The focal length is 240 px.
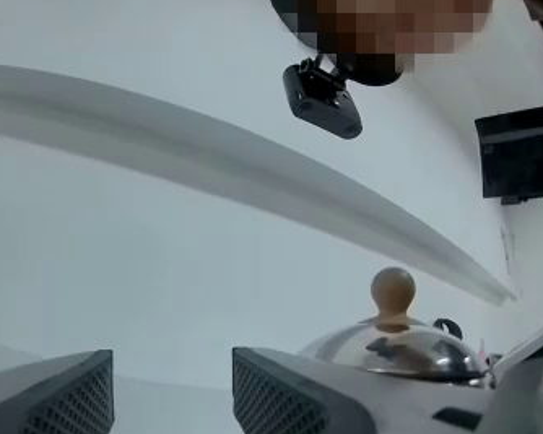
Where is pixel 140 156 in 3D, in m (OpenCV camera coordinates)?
(-0.386, -0.195, 0.672)

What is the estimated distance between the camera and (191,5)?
0.869 m

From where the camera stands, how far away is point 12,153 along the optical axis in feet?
1.429

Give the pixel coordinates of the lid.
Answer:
[400,348]

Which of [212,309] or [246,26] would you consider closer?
[212,309]

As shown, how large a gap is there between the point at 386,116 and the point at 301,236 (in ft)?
3.178

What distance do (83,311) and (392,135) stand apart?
158.3cm

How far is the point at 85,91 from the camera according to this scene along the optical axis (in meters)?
0.521

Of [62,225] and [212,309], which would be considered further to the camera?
[212,309]

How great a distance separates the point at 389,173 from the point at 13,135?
1461 millimetres

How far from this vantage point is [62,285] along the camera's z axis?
44.3cm

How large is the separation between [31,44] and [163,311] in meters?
0.912

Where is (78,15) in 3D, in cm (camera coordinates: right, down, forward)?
(-57.9, -74.1, 54.8)

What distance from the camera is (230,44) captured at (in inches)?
34.44

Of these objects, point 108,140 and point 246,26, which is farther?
point 246,26

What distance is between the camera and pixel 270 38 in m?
1.061

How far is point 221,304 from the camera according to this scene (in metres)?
0.687

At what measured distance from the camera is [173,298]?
0.608 metres
